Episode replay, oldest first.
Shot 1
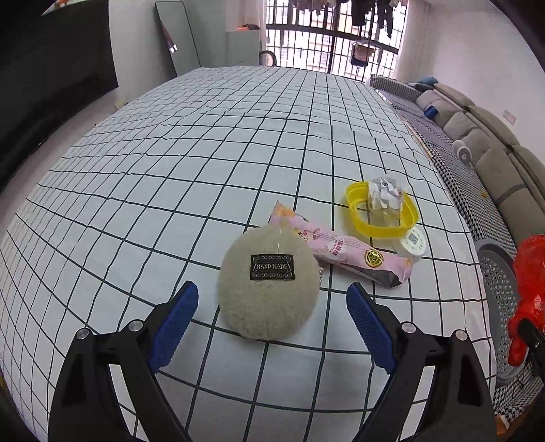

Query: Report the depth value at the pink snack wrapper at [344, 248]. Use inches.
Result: Approximately 5.8 inches.
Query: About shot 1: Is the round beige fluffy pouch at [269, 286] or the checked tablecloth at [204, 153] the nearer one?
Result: The round beige fluffy pouch.
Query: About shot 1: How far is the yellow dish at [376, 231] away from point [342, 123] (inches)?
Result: Approximately 10.2 inches.
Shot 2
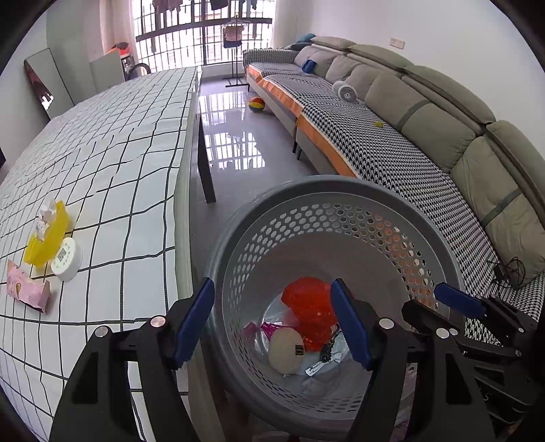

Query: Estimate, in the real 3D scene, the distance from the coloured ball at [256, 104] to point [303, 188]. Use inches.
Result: Approximately 78.9 inches.
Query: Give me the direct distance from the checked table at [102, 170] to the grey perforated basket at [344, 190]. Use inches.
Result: Approximately 11.8 inches.
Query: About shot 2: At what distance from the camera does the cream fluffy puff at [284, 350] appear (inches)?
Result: Approximately 10.9 inches.
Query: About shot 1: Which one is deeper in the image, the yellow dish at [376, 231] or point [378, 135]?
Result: Point [378, 135].
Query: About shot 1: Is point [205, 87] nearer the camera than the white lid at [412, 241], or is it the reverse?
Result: The white lid at [412, 241].
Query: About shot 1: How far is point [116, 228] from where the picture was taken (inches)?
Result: Approximately 6.9 inches.
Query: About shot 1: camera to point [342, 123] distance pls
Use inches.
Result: Approximately 13.2 inches.
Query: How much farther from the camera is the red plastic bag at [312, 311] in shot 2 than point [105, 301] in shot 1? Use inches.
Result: 7.1 inches.
